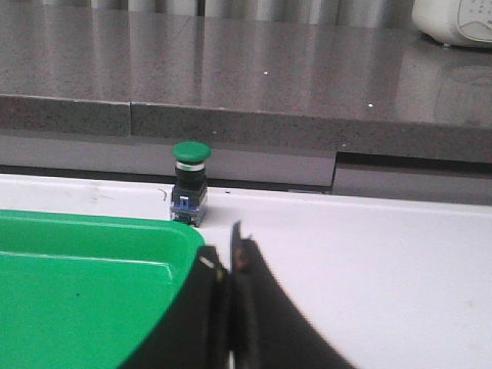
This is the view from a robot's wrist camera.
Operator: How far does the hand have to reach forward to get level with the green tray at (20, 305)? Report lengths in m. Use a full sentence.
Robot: Moving straight along its axis, the tool tip reaches the level of the green tray at (20, 305) after 0.211 m.
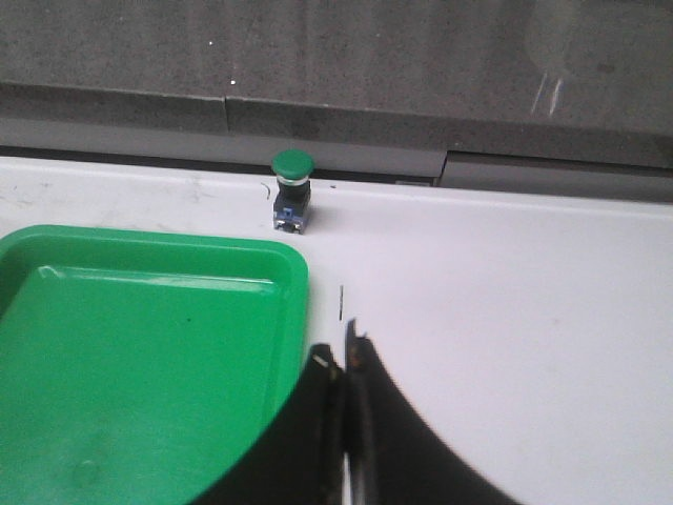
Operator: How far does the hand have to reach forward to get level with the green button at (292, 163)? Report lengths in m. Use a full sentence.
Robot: Moving straight along its axis, the tool tip reaches the level of the green button at (292, 163) after 0.359 m.
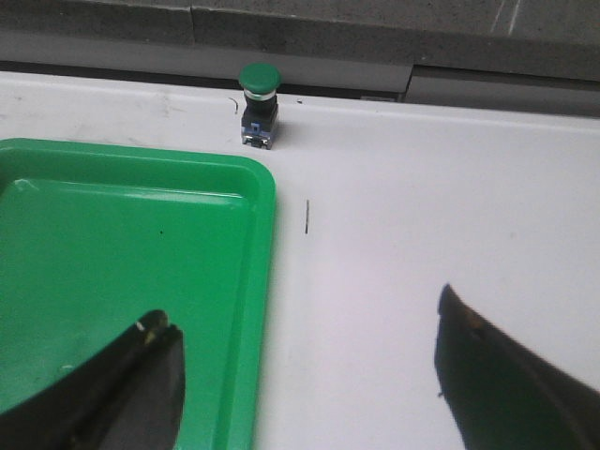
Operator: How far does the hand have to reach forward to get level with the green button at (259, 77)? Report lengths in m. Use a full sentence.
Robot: Moving straight along its axis, the tool tip reaches the level of the green button at (259, 77) after 0.333 m.
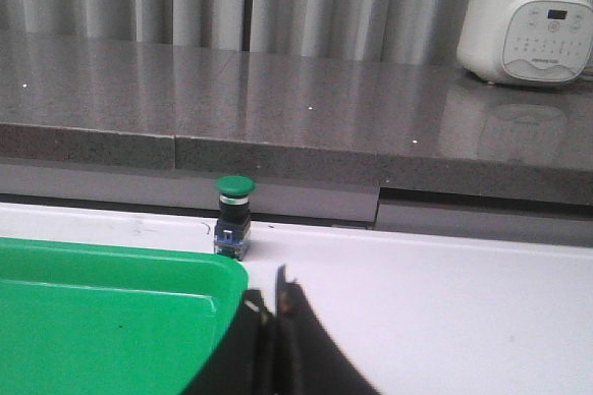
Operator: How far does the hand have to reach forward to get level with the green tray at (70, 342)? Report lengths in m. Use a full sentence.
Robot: Moving straight along its axis, the tool tip reaches the level of the green tray at (70, 342) after 0.207 m.
